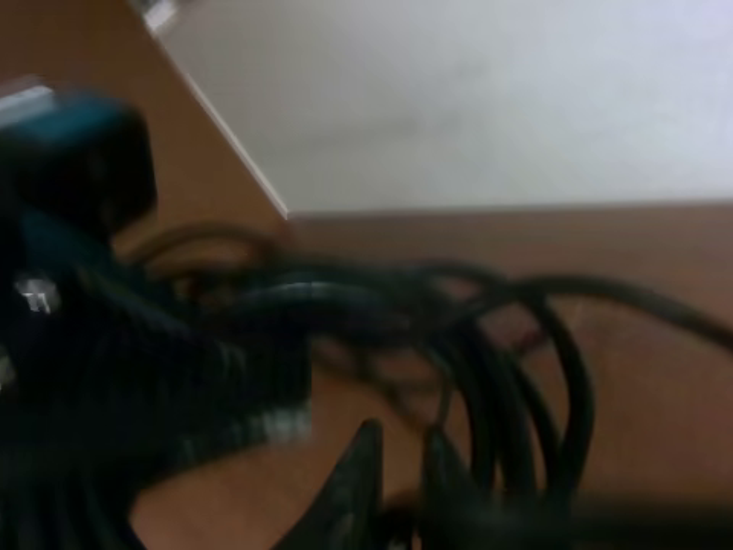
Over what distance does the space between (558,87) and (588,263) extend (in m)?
0.17

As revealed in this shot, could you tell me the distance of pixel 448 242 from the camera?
0.58 meters

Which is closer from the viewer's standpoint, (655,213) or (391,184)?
(655,213)

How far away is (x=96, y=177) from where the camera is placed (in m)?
0.16

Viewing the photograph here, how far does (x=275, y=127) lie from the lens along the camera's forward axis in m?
0.78

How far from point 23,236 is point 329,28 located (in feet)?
1.74

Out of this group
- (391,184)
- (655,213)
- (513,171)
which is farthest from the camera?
(391,184)

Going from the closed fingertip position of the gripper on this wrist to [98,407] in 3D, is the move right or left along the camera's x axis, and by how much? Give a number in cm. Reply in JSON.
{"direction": "left", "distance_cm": 6.2}

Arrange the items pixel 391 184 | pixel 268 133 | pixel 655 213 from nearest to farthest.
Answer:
1. pixel 655 213
2. pixel 391 184
3. pixel 268 133

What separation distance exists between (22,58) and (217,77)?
243mm

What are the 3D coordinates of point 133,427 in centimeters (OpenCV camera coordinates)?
(-4.8, 3.1, 10.6)

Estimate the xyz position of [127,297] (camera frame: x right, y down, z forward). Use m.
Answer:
(-0.056, 0.005, 0.122)

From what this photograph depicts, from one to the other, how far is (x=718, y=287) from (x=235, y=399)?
0.37 metres

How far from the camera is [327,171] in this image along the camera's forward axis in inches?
30.86

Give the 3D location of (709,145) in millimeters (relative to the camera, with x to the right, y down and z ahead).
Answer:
(293, -110, 398)

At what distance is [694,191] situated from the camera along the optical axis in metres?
0.43

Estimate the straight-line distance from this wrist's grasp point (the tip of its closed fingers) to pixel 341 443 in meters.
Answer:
0.36

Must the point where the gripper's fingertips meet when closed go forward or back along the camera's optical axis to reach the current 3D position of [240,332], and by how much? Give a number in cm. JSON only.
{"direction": "forward", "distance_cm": 3.2}

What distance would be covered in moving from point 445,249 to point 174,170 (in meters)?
0.48

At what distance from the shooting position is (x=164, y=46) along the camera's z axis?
0.79 meters

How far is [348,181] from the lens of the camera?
0.77 m

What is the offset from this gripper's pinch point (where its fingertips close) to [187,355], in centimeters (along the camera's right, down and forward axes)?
(-4.8, -1.6, 2.3)

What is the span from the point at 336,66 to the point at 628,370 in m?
0.47

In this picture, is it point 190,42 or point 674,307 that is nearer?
point 674,307

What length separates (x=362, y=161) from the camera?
2.332 ft

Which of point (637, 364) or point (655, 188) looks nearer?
point (637, 364)

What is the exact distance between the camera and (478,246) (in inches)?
21.24
